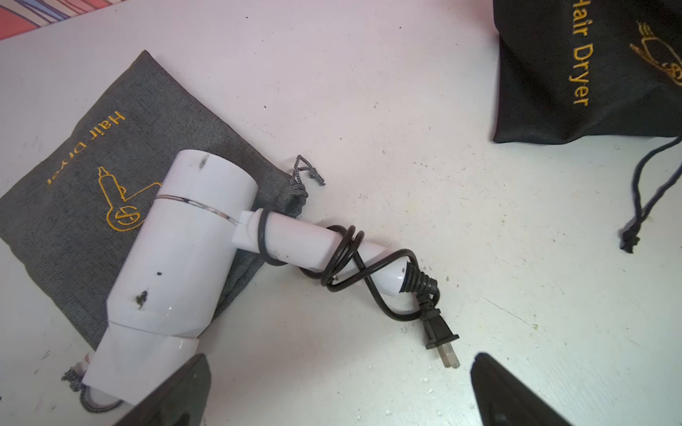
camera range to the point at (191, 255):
177 mm.
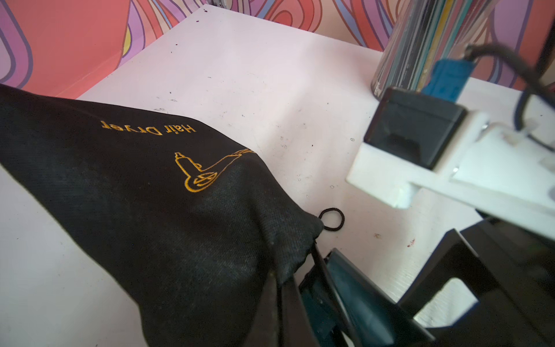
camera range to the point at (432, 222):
219 mm.
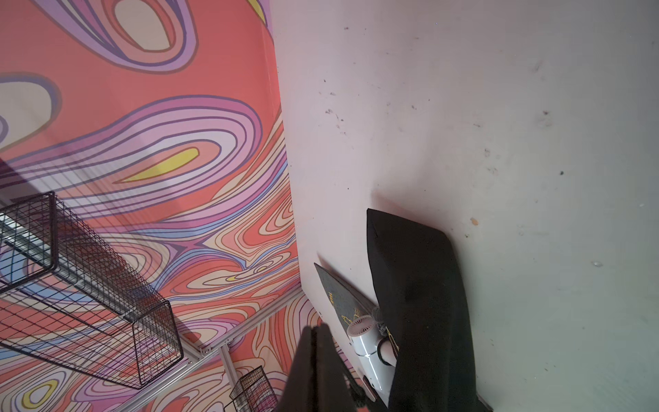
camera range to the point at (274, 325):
980 mm.
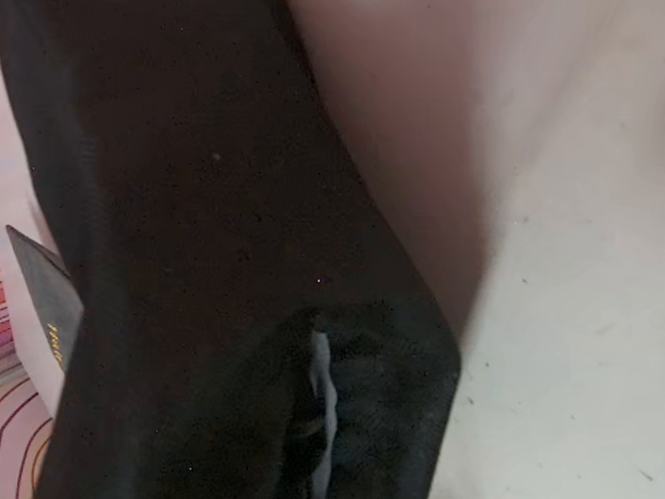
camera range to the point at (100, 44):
168 mm.
